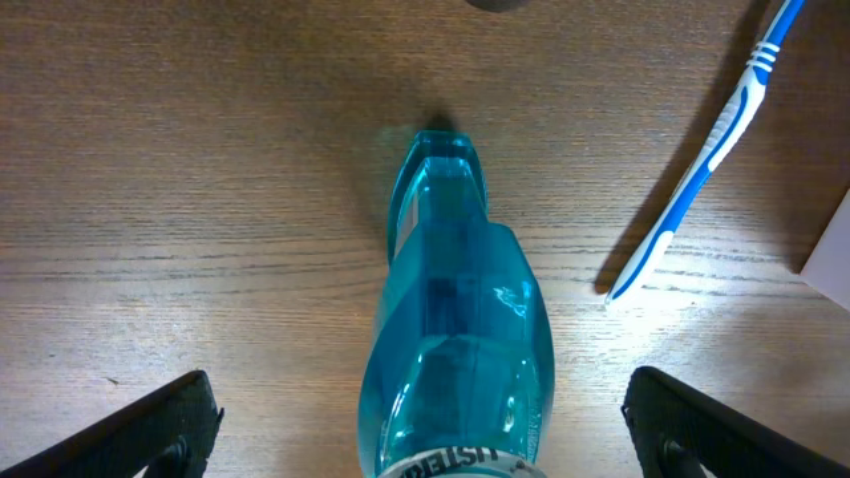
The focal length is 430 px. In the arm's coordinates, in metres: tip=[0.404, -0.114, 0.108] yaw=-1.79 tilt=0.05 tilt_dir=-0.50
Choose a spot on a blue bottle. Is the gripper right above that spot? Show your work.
Blue bottle: at (458, 380)
Going straight down, the gripper lands at: (421, 212)
Offset right in the picture ≈ 0.006 m
Offset up in the picture ≈ 0.016 m, after correcting for the viewing angle (in raw pixels, the point is below the landing spot)
Picture right, in the arm's axes = (cos(yaw), sin(yaw)) = (cos(-1.79), sin(-1.79)) = (-0.217, -0.976)
Picture up, in the arm's axes = (-sin(yaw), cos(yaw)) = (0.976, -0.217)
Move = offset right × picture right + offset up × picture up = 0.006 × (-0.217, -0.976) + 0.016 × (0.976, -0.217) = (0.014, -0.009) m
Goal = tip + move = (0.404, -0.114) + (0.014, -0.009) = (0.418, -0.123) m
Distance to move = √(0.014² + (-0.009)²) = 0.017 m
Lined up (within 0.02 m)? 0.017 < 0.02, so yes
